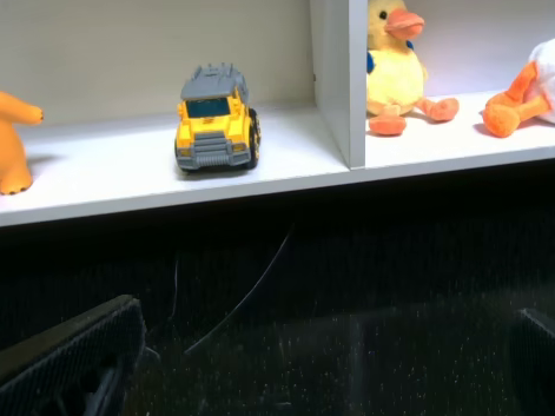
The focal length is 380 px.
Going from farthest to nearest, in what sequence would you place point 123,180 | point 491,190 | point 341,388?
point 491,190
point 123,180
point 341,388

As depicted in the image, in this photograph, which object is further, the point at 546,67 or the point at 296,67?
the point at 296,67

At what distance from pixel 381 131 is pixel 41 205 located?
281 mm

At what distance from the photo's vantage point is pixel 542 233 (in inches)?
13.50

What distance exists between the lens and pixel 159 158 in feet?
1.172

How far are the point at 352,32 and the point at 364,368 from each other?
223 mm

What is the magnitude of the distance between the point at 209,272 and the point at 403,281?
17.4 cm

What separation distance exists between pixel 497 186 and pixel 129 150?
39.6cm

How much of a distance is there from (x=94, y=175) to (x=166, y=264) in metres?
0.103

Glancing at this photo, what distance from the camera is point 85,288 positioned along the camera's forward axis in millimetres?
357

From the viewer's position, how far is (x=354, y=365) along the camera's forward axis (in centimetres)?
25.5

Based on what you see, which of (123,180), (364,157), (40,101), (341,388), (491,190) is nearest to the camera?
(341,388)

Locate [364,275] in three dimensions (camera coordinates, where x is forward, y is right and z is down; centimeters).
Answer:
(32.8, 7.6, 5.8)

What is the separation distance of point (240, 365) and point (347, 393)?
0.075 metres

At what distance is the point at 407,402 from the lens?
229 mm

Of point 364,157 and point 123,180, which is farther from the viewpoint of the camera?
point 123,180

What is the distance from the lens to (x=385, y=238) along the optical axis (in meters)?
0.367

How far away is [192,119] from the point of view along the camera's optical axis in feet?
1.003

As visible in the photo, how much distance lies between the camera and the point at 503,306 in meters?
0.279

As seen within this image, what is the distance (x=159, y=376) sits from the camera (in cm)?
26.8

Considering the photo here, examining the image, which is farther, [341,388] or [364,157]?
[364,157]

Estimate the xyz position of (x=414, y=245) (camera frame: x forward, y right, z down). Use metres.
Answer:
(0.351, 0.129, 0.036)

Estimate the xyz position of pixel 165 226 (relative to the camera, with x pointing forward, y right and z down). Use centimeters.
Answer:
(42.9, -12.2, 2.1)
